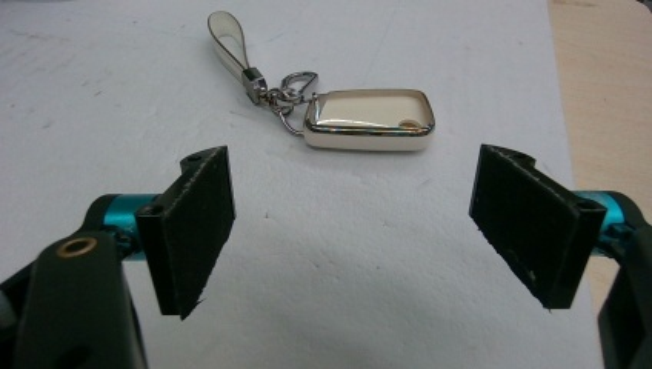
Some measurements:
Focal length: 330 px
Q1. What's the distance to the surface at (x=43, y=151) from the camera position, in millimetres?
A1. 169 mm

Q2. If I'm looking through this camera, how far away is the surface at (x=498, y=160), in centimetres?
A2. 9.4 cm

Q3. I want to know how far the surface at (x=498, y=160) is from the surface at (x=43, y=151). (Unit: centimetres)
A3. 20.7 cm

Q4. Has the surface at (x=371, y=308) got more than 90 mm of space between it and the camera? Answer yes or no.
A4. yes

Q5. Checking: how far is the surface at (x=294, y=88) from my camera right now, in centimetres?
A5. 20.6 cm

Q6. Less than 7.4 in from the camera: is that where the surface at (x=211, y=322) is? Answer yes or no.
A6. yes

